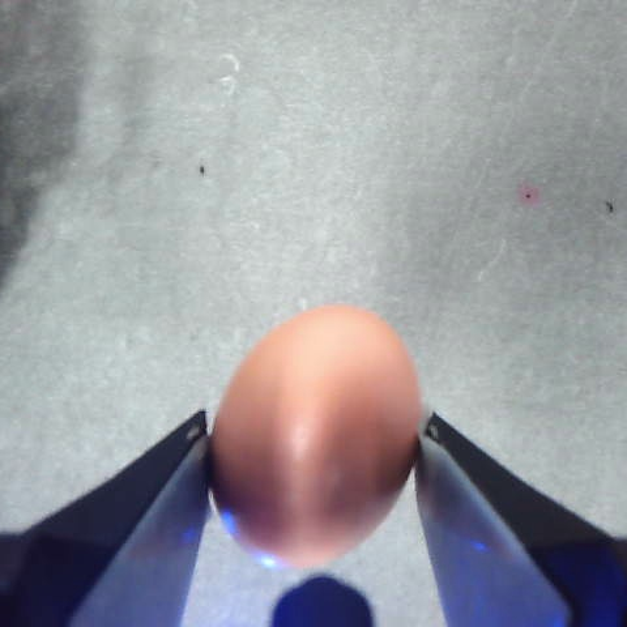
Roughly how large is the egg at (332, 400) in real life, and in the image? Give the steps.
Physical size: about 5.3 cm
Opposite edges: (256, 554), (376, 314)
Size in pixels = sqrt((376 - 256)^2 + (554 - 314)^2) = 268 px
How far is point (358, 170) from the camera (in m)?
0.289
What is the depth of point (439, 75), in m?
0.292
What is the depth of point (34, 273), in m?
0.294
